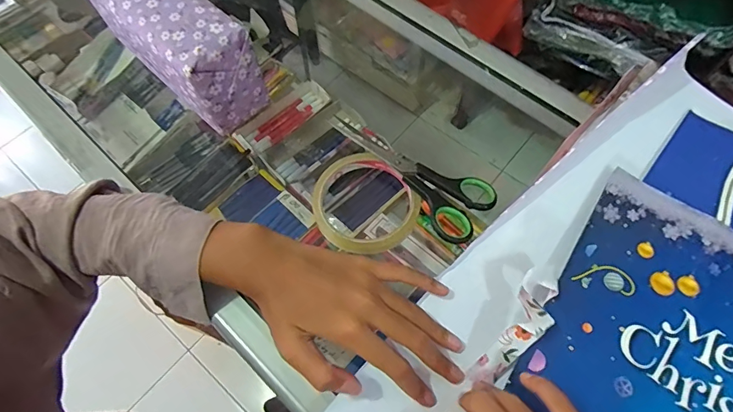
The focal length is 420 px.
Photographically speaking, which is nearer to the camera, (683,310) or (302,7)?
(683,310)

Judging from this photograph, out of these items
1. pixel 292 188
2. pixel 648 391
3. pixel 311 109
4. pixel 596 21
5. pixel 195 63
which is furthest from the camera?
pixel 596 21

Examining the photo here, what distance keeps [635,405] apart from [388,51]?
1391 millimetres

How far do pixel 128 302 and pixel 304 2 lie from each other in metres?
1.112

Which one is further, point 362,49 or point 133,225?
point 362,49

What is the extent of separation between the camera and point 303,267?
0.292 metres

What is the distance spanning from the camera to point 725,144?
36.8 centimetres

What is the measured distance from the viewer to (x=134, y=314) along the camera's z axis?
2.962 feet

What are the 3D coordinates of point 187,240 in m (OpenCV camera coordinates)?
(-0.126, 0.025, 0.298)

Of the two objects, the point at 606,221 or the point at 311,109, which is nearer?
the point at 606,221

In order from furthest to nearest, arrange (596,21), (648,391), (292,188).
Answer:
(596,21)
(292,188)
(648,391)

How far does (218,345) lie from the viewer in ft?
4.174

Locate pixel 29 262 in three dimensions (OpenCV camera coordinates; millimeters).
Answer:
(-240, 40, 301)

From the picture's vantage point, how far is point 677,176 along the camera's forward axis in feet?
1.181

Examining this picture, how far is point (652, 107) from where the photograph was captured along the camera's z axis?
0.386m

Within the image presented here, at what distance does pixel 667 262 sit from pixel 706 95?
183mm

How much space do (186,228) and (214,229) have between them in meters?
0.019

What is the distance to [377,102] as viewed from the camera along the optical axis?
1.709 m

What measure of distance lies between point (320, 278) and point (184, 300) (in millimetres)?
112

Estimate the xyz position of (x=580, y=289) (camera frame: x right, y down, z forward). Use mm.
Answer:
(158, 62, 312)

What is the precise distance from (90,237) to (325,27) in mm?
1436

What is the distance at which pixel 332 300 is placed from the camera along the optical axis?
0.274m

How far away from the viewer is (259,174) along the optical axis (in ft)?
1.954
